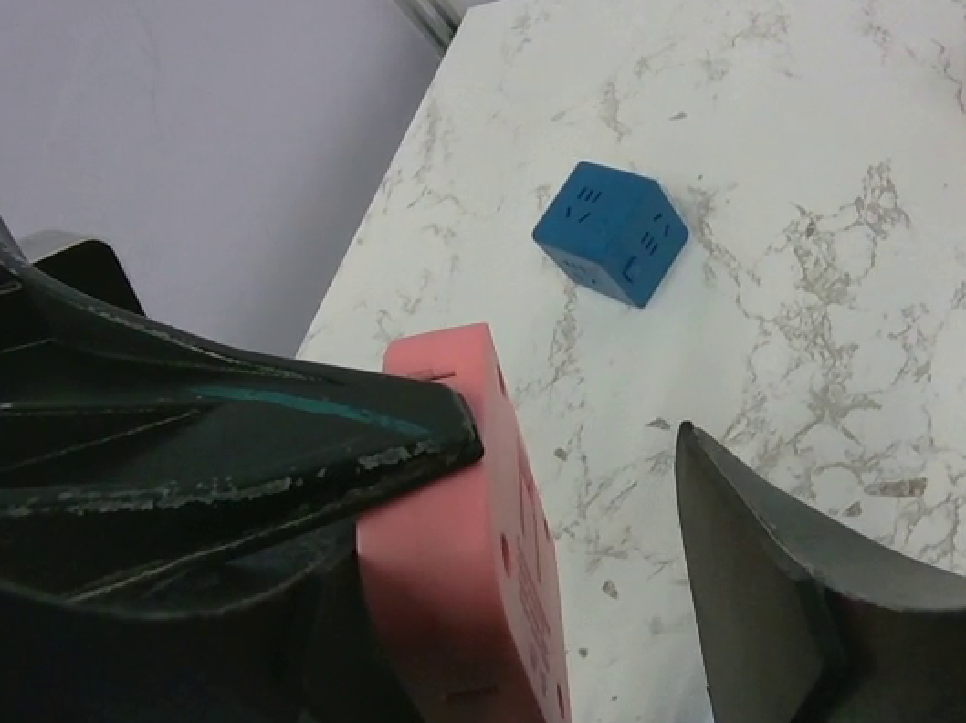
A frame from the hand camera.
Is the blue cube at (612, 230) narrow enough to fit between fingers that open to 7 inches? Write 1 for yes and 0 for no.
1

In the image, to move the blue cube at (612, 230) to the red plug adapter at (457, 559), is the direction down or up?
down

Direction check: does moving the red plug adapter at (457, 559) to the blue cube at (612, 230) mean going left or right in the image?
right

to bring the red plug adapter at (457, 559) to the blue cube at (612, 230), closer to camera or farther from camera?
farther

